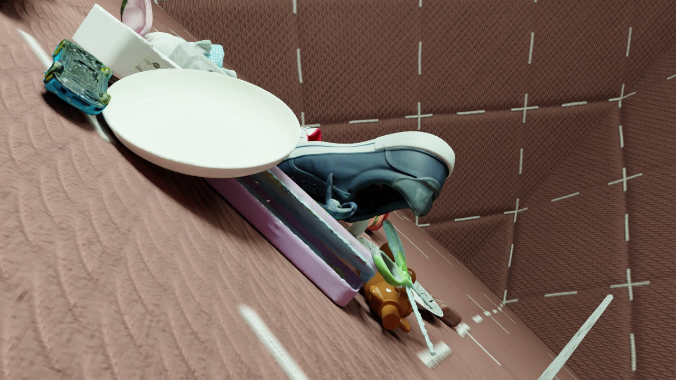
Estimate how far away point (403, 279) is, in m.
0.519
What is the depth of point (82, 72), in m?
0.395
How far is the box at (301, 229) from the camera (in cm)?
52.5
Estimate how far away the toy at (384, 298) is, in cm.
57.2
